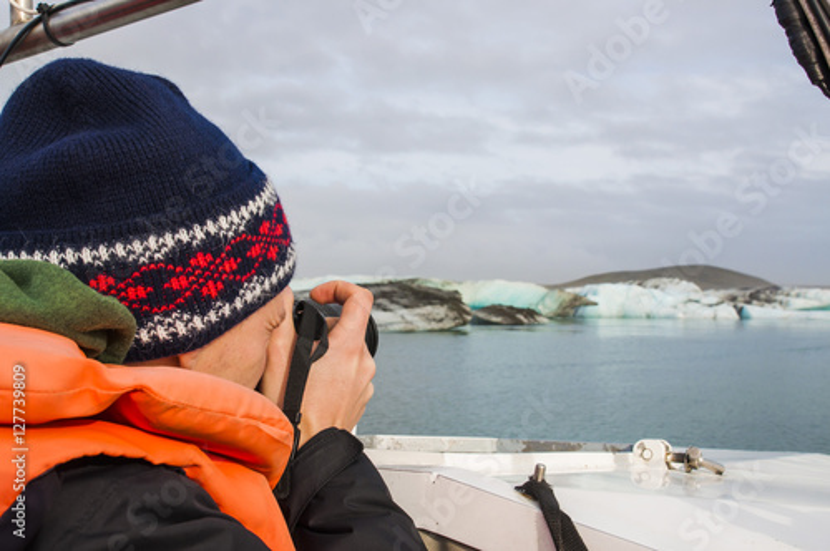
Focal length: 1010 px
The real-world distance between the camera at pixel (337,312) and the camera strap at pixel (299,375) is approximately 5 inches.
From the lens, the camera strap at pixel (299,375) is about 33 inches away.
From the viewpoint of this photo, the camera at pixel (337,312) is 37 inches away.
